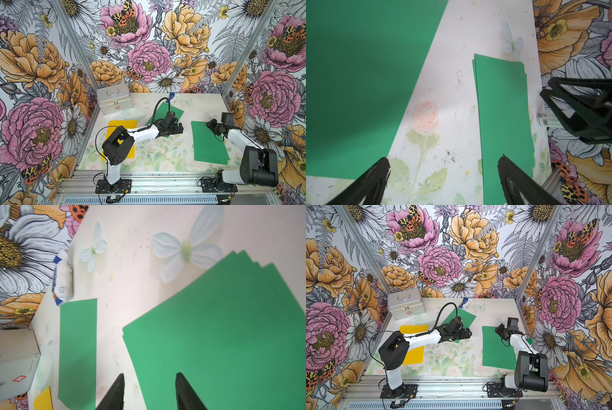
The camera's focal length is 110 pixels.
Prompt: How far is the lone green sheet located at [356, 80] from the end effector fingertips? Use a full sentence.
Response: The gap from the gripper tips to the lone green sheet located at [356, 80] is around 13.1 centimetres.

